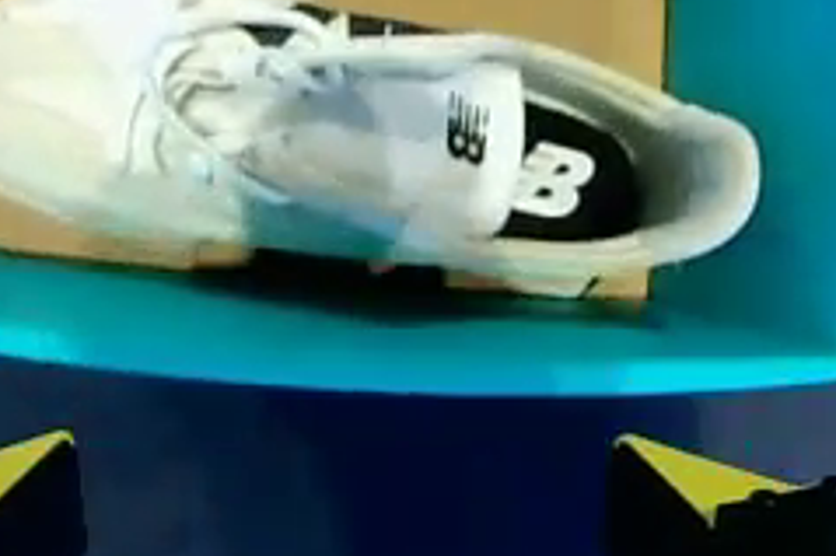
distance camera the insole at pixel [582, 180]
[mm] About 278 mm
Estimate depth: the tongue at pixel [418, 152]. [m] About 0.212 m
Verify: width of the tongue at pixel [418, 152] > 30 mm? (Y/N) Y
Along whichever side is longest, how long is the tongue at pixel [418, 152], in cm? About 7.8 cm
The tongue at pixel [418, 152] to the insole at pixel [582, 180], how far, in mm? About 97 mm
